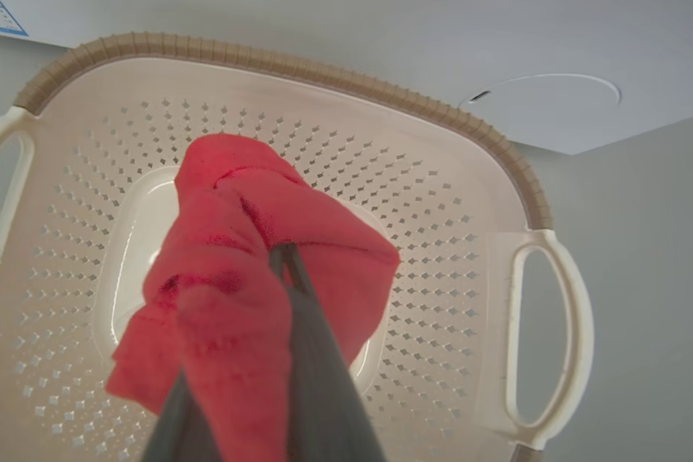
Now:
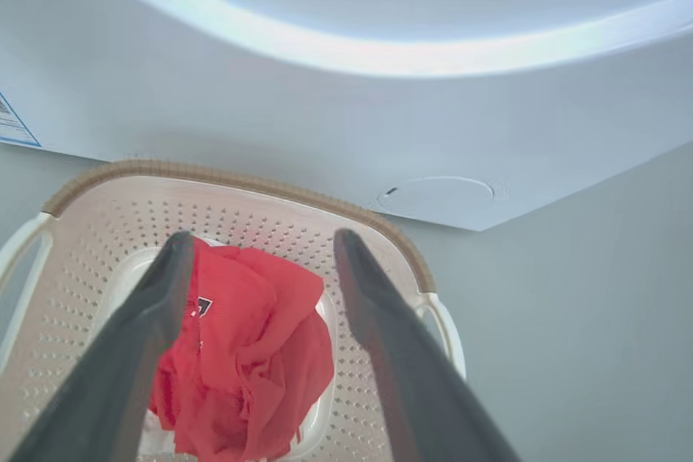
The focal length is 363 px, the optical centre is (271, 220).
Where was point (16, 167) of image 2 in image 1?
[3, 65]
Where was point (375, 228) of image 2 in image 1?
[474, 140]
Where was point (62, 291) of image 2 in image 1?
[59, 216]
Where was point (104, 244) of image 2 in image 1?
[110, 158]
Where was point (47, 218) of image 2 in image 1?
[21, 114]
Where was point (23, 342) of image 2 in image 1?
[8, 281]
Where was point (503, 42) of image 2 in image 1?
out of view
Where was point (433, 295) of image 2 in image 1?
[549, 233]
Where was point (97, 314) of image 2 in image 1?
[110, 244]
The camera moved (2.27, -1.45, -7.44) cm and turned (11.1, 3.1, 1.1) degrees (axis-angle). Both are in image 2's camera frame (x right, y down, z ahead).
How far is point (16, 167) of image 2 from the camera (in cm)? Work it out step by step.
Same point in image 1: (3, 65)
Lens distortion: too large to triangulate
Depth by eye: about 41.6 cm
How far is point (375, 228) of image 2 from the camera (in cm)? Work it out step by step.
Same point in image 1: (474, 140)
Lens distortion: small
With the camera's turn undone = (474, 140) rotated by (-11.1, -3.1, -1.1) degrees = (444, 209)
Shift in x = 444 - 375 = 69 px
Pixels from centre = 444 - 271 = 173 px
Depth = (focal length * move right - pixels from centre * move ahead) / shift = (363 * 2.27 - 173 * (-7.44)) / 69 = (824.01 - (-1287.12)) / 69 = 2111.13 / 69 = 30.6 cm
